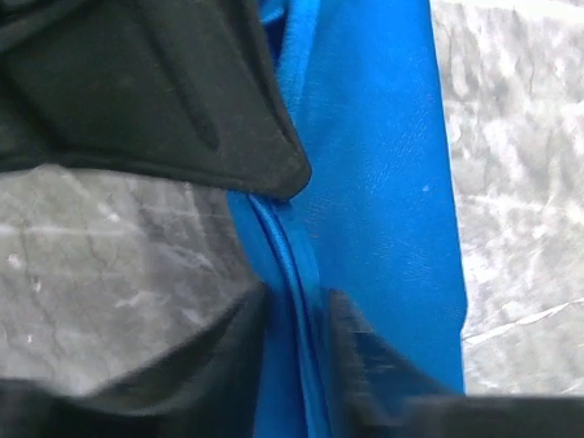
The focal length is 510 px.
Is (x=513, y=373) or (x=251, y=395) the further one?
(x=513, y=373)

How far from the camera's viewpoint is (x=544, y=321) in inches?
7.81

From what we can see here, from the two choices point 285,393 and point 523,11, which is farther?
point 523,11

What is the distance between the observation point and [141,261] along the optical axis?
0.185 m

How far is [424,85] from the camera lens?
0.610 feet

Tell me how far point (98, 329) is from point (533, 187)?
0.572 ft

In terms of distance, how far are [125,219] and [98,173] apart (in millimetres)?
19

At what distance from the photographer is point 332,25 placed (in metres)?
0.176

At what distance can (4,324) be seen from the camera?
18.1 cm

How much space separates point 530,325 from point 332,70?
0.413 feet

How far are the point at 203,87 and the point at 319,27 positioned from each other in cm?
6.6

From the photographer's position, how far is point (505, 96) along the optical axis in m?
0.198

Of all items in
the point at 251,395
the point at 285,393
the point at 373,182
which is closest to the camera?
the point at 251,395

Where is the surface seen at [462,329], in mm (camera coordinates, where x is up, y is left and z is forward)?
(-43, -67, 195)

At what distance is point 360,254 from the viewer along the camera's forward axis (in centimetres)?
17.7

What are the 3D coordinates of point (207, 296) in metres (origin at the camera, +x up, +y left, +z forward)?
(-0.029, 0.031, 0.187)

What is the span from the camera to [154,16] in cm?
11.1

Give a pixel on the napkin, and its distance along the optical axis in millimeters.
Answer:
[371, 160], 179 millimeters
